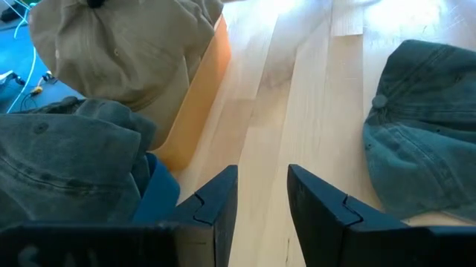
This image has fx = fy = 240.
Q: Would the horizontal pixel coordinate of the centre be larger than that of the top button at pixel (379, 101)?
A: No
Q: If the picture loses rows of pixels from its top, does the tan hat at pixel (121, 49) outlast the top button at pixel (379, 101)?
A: No
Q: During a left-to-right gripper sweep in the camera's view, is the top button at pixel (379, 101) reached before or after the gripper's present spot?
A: After
